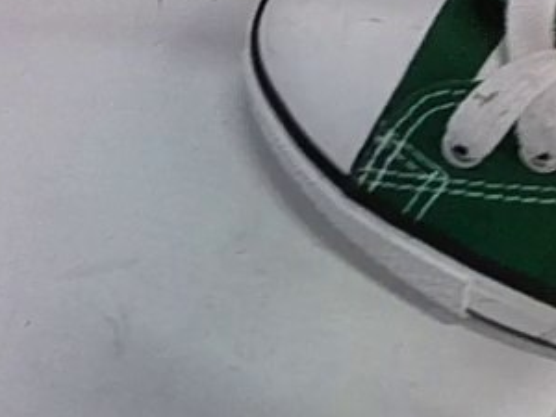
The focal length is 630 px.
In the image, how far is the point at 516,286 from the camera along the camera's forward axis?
0.421ft

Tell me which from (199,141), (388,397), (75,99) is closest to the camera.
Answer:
(388,397)

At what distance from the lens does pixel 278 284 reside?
17.4cm

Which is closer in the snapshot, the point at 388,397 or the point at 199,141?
the point at 388,397

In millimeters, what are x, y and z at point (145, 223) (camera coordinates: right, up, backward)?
(-42, -4, -196)

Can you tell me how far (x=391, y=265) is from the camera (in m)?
0.152

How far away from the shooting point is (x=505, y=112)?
0.385 feet

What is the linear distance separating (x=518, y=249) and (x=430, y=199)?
0.072ft

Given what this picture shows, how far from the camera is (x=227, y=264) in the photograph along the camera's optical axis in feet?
0.594

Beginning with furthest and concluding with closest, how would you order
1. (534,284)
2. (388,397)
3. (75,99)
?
1. (75,99)
2. (388,397)
3. (534,284)

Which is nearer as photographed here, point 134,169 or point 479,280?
point 479,280

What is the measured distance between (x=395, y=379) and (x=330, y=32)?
0.088 m

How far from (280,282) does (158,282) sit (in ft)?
0.126

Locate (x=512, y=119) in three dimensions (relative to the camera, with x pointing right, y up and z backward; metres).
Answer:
(0.046, 0.018, -0.117)

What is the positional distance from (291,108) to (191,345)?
0.072 metres

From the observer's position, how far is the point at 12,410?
185 mm

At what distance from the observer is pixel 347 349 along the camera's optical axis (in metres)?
0.160

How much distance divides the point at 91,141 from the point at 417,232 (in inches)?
5.04

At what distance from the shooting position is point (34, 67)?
0.802 ft

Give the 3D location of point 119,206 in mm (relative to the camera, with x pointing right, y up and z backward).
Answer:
(-51, 1, -201)

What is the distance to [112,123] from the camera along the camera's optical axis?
217 mm

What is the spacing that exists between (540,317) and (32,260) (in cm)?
16.1

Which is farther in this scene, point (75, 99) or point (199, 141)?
point (75, 99)
